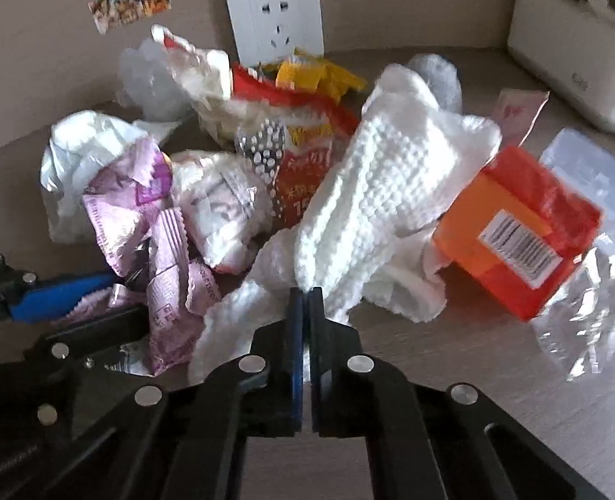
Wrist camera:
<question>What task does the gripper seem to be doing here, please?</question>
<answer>Apparently picking up or clearing litter.</answer>
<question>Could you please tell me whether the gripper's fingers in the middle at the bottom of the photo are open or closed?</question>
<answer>Closed, or very nearly so.</answer>
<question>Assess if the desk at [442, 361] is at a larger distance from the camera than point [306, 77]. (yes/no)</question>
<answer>no</answer>
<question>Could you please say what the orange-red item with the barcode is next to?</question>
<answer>The crumpled white tissue-like item.</answer>
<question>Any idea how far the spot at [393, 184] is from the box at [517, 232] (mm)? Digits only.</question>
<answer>51</answer>
